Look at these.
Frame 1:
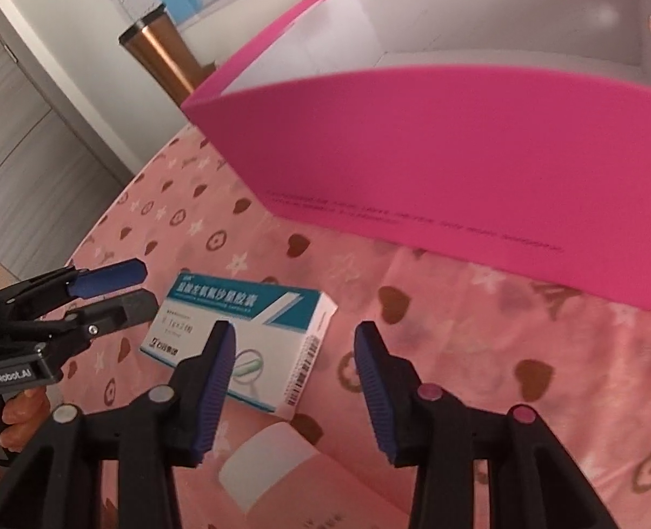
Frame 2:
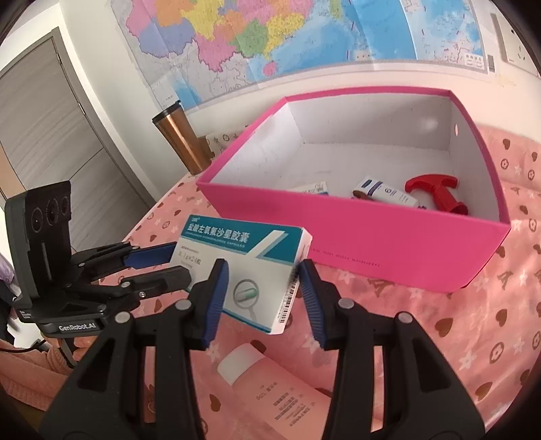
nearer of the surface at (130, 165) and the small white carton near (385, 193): the small white carton near (385, 193)
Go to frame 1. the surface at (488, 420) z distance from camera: 7.1 centimeters
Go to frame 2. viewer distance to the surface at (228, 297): 12.1 centimeters
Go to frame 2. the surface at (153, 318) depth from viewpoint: 6.9 centimeters
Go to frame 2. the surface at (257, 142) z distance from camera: 29.8 centimeters
